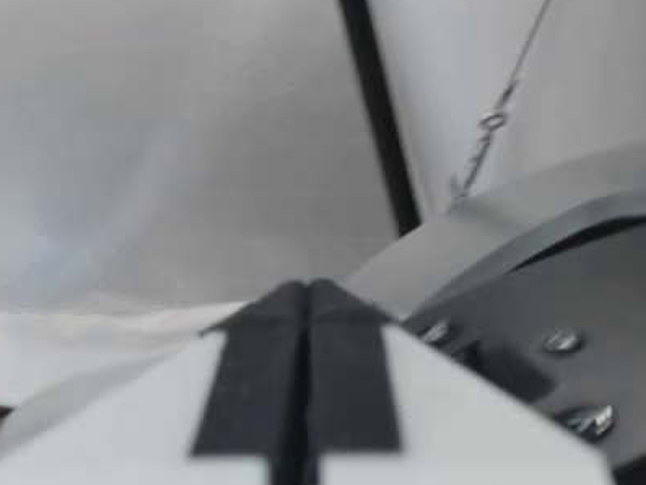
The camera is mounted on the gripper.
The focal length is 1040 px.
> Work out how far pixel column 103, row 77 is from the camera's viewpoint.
81.9 cm
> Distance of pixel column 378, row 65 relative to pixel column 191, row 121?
16.1 cm
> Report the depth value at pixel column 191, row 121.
82.3 cm
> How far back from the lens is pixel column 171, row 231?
88.0 cm
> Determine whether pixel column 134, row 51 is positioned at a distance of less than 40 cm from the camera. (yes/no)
No
